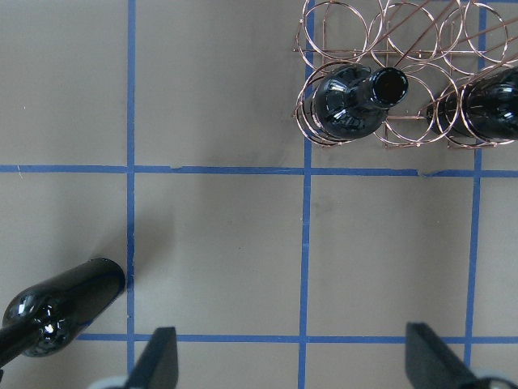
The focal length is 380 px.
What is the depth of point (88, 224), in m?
0.524
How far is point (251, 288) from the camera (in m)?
0.530
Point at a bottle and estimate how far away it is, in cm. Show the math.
Location: (350, 104)
Edge pixels: (327, 74), (382, 121)
Apparent size = sqrt((382 - 327)**2 + (121 - 74)**2) = 72 px
True size ~ 6.8 cm
Distance = focal length * true size / apparent size = 380 * 6.8 / 72 = 35.9 cm
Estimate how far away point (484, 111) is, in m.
0.378
